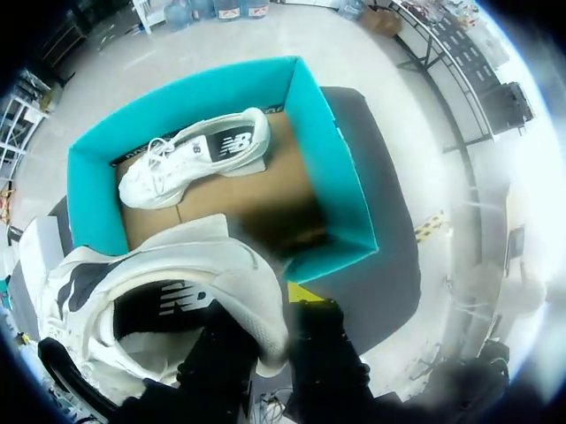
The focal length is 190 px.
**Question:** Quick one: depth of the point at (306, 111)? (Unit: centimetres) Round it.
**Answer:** Looks like 25cm.

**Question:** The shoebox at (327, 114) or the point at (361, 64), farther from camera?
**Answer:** The point at (361, 64) is farther.

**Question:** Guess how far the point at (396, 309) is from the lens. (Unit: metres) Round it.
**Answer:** About 0.38m.

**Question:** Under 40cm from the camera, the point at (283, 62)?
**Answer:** yes

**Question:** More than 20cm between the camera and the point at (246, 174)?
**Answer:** yes

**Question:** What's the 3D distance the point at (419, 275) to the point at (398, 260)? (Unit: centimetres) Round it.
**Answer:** About 12cm.

